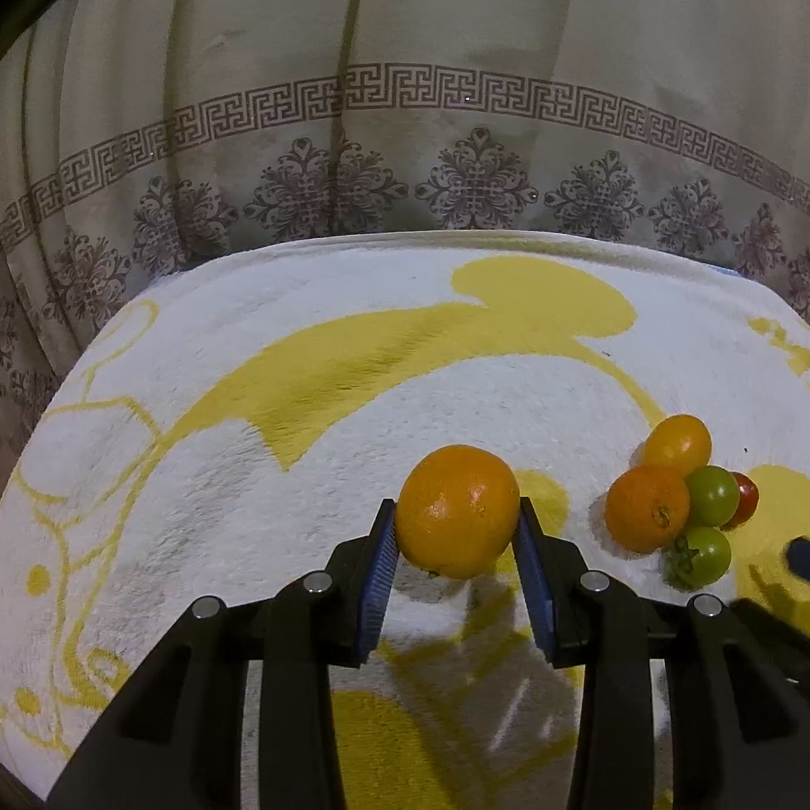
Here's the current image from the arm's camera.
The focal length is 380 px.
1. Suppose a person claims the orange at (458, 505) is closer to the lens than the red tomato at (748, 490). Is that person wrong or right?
right
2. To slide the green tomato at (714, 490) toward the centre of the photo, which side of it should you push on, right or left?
right
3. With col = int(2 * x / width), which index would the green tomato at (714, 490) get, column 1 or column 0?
column 1
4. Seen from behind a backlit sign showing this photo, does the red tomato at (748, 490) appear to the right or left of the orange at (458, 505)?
left
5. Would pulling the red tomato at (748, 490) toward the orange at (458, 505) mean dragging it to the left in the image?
yes
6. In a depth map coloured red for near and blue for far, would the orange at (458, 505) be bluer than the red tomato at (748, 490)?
no
